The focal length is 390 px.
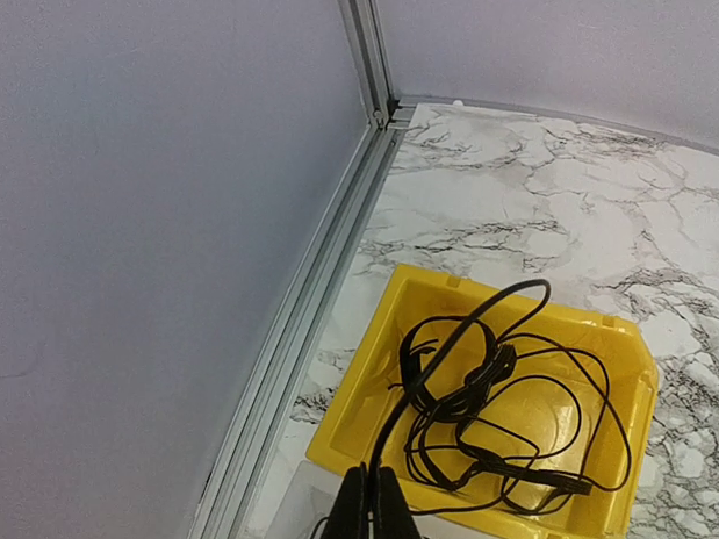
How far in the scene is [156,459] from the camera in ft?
0.77

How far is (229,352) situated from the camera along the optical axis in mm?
306

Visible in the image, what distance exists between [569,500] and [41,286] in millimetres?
319

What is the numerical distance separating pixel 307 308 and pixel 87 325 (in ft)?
0.63

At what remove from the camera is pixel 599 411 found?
21.1cm

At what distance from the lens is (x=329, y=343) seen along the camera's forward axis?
0.29m

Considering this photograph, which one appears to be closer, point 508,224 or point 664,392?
point 664,392

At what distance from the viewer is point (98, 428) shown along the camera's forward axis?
7.44 inches

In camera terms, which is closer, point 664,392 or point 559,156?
point 664,392

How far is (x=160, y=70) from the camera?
0.19 m

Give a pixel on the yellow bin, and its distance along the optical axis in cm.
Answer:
(362,382), 19.5 cm

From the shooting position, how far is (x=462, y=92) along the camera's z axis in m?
0.43

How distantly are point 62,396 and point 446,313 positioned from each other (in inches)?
9.00

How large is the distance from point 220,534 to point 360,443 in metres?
0.17

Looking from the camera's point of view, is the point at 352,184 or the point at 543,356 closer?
the point at 543,356

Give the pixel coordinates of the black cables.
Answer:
(488, 400)

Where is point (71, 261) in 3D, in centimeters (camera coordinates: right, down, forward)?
(-15.0, -0.5, 16.7)

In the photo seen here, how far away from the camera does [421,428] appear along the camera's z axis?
0.23 m

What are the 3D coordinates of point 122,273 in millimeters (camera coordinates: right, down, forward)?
(-139, 2, 201)
